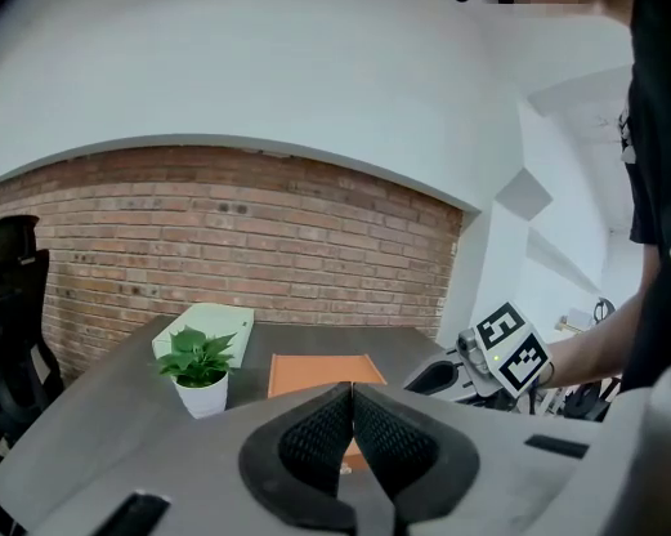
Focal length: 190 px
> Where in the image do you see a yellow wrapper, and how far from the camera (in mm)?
I don't see the yellow wrapper anywhere in the frame.
